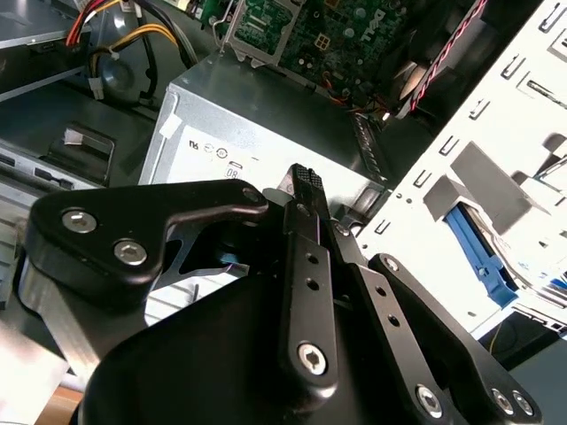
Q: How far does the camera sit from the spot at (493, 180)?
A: 284 mm
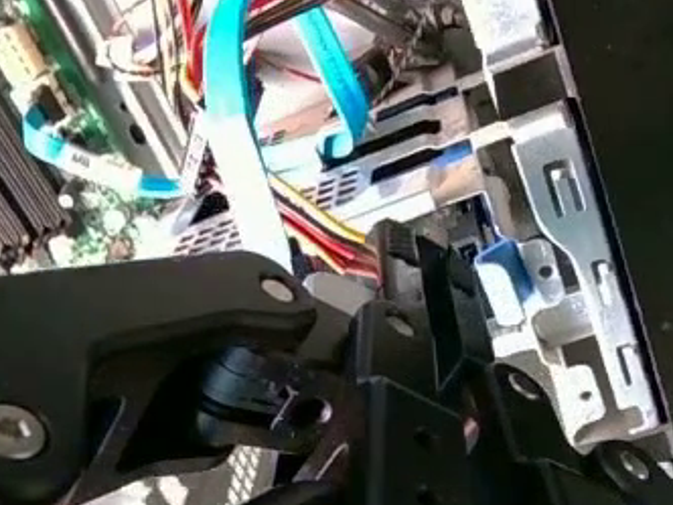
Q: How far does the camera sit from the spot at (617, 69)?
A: 142 mm
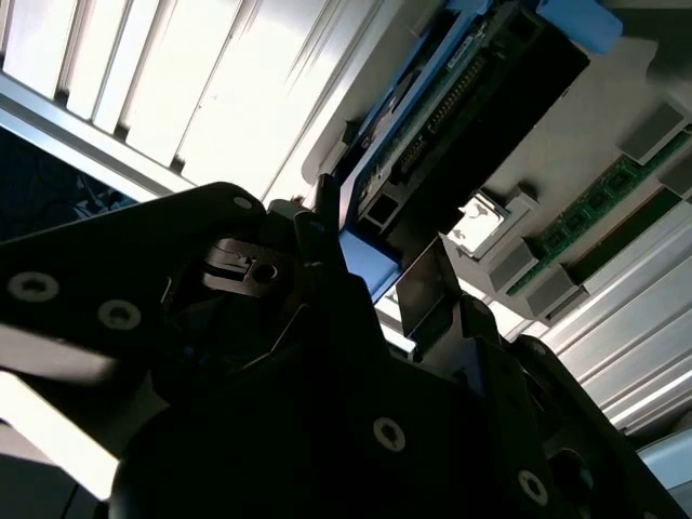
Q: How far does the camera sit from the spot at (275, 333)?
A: 104 mm
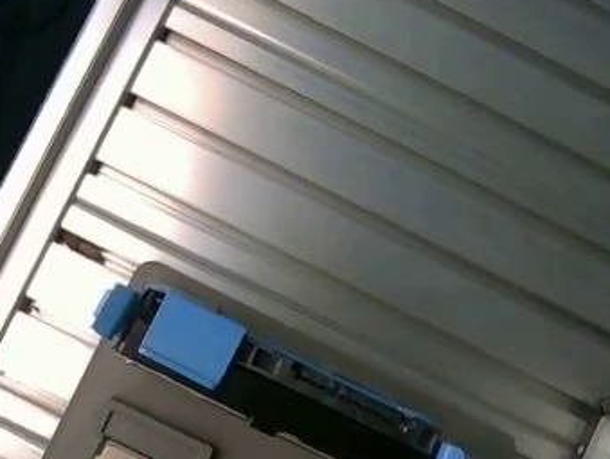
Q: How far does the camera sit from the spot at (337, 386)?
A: 216 mm
